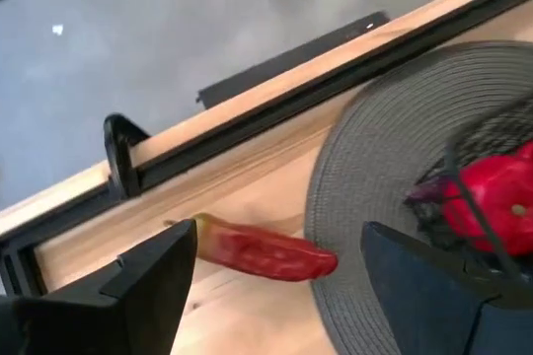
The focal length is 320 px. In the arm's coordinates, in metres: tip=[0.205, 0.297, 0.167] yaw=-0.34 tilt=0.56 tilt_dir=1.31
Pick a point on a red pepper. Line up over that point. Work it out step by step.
Red pepper: pixel (263, 250)
Going straight down, the gripper lands at: (280, 243)
Gap right in the picture ~ -0.014 m
Gap up in the picture ~ -0.006 m
Picture right, in the arm's axes = (cos(yaw), sin(yaw)) = (cos(-0.34), sin(-0.34)) = (0.943, -0.333)
Picture up, in the arm's axes = (-sin(yaw), cos(yaw)) = (0.333, 0.943)
Move = gap right * picture right + gap up * picture up = -0.014 * (0.943, -0.333) + (-0.006) * (0.333, 0.943) = (-0.015, -0.001) m
Target = tip + move = (0.205, 0.297) + (-0.015, -0.001) = (0.190, 0.296) m
Length of the move = sqrt((-0.015)**2 + (-0.001)**2) = 0.015 m
Lined up before moving (within 0.02 m)? 0.015 < 0.02, so yes
